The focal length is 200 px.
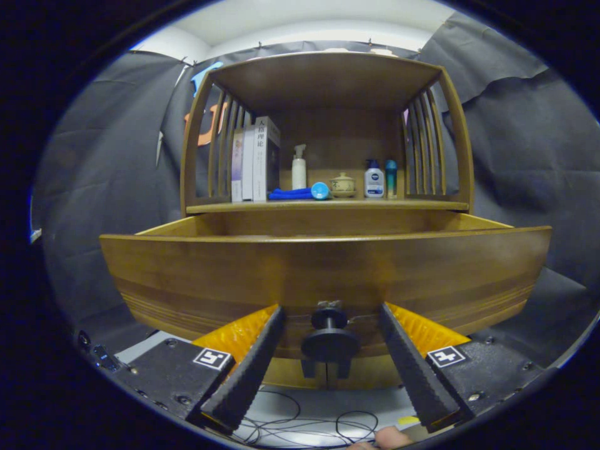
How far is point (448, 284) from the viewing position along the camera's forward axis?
4.97 inches

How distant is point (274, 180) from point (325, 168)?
0.570 feet

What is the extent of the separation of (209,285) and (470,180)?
417mm

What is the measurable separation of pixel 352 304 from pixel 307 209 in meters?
0.196

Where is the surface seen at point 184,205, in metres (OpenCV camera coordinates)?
(-0.227, -0.042, 0.340)

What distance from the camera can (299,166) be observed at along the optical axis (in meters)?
0.595

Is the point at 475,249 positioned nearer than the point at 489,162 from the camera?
Yes

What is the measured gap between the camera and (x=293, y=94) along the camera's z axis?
48.6cm

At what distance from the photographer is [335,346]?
4.12 inches

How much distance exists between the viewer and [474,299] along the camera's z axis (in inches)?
4.92

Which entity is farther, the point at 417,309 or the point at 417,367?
the point at 417,309

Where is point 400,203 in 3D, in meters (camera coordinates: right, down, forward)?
(0.161, -0.041, 0.297)

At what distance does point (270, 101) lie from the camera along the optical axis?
1.741ft

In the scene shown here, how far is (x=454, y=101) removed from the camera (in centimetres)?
23.8

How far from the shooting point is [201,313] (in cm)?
16.1

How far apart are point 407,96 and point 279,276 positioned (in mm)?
654

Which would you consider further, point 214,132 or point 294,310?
point 214,132

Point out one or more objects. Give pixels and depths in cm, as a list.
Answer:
- drawer [325,275]: 13.7 cm
- blue cloth [290,194]: 51.6 cm
- countertop [325,205]: 30.0 cm
- white pump bottle [299,167]: 59.6 cm
- small lidded pot [342,185]: 55.9 cm
